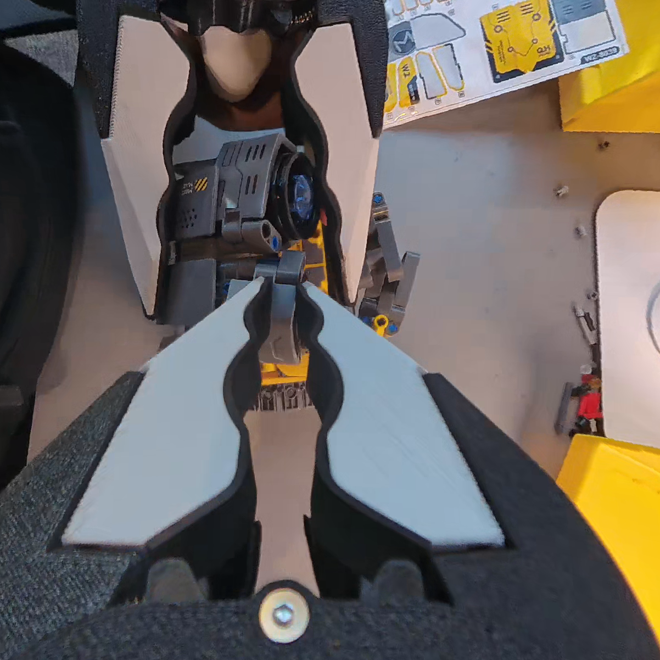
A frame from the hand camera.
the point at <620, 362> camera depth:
39.2 cm
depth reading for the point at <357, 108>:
16.5 cm
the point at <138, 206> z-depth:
15.0 cm
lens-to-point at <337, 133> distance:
16.4 cm
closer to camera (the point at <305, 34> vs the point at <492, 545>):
the point at <492, 545>
